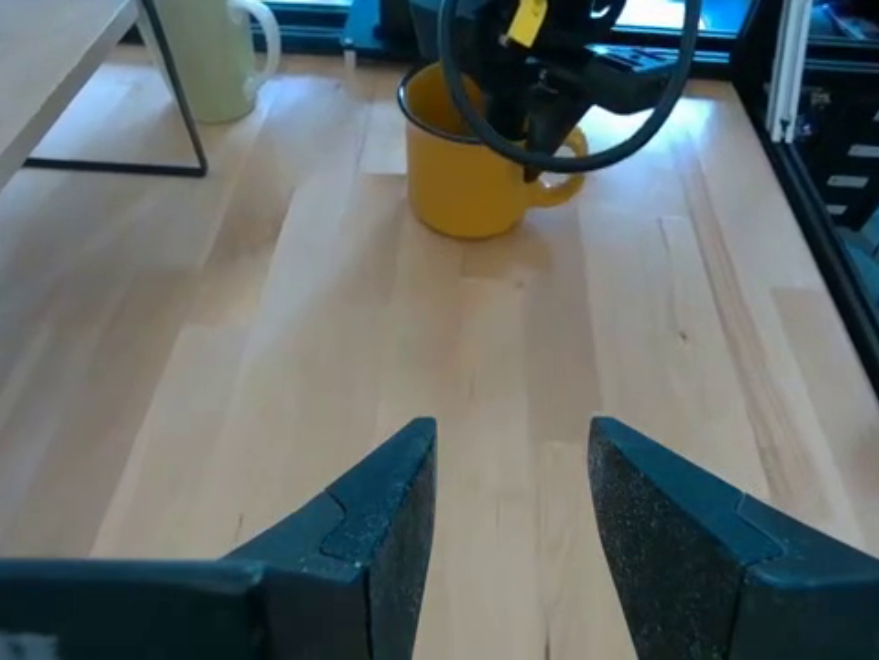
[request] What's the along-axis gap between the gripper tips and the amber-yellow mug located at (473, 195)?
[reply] About 34.6 centimeters.
